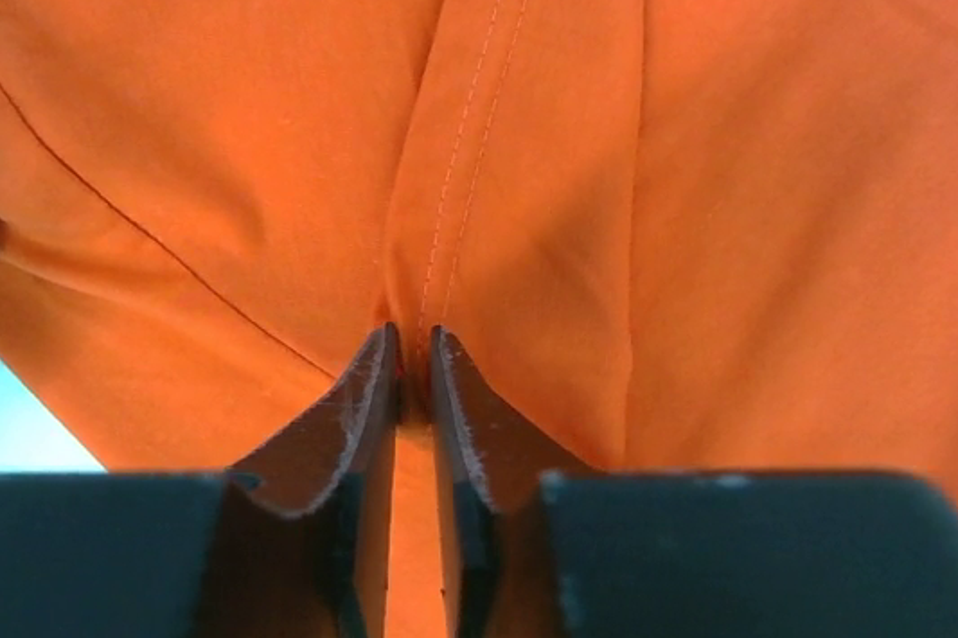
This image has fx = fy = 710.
<question>Under 20 centimetres from my fingertips to the orange cloth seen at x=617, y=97?</question>
<answer>yes</answer>
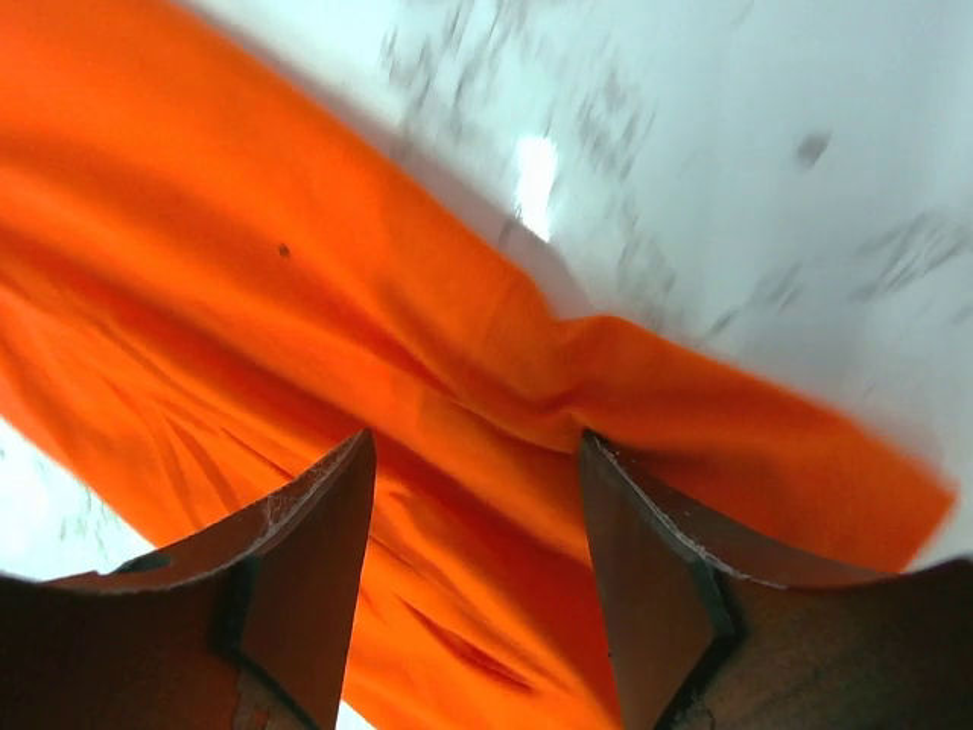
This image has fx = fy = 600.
<question>Under 5 centimetres from my fingertips to the orange cloth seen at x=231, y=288?</question>
<answer>no</answer>
